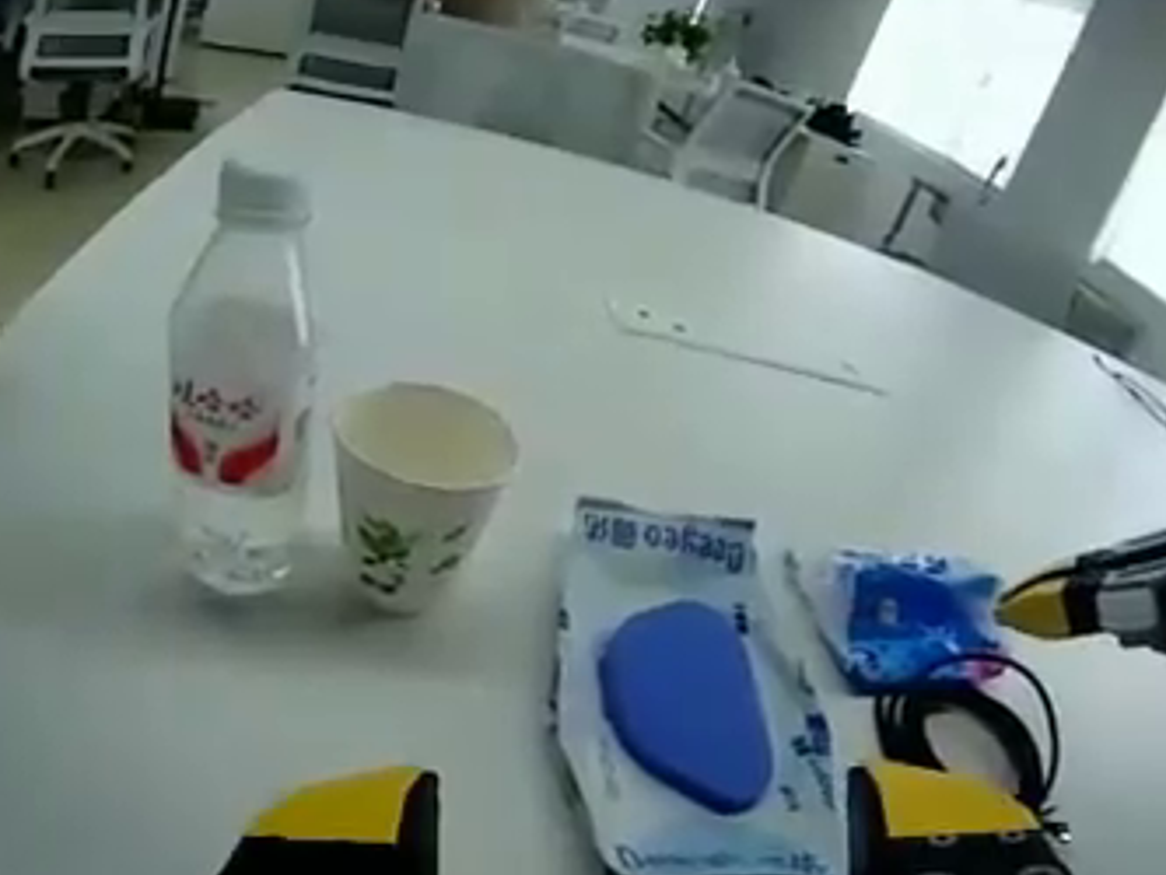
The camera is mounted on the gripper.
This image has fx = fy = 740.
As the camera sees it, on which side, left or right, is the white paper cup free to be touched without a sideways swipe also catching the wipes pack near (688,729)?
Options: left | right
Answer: left
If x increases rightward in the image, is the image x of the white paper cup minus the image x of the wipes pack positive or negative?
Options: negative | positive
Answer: negative
